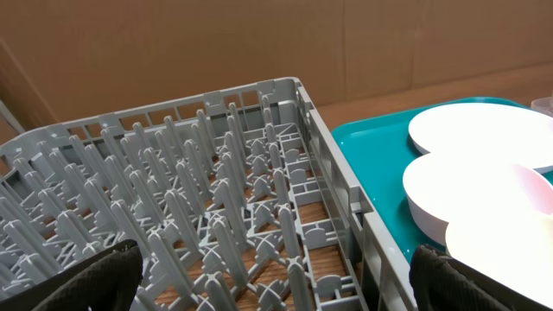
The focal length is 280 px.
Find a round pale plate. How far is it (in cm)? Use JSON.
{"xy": [460, 186], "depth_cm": 29.9}
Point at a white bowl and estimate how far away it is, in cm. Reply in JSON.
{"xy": [502, 245], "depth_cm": 16.7}
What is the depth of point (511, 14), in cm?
55.1
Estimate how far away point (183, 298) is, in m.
0.25
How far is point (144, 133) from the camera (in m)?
0.48
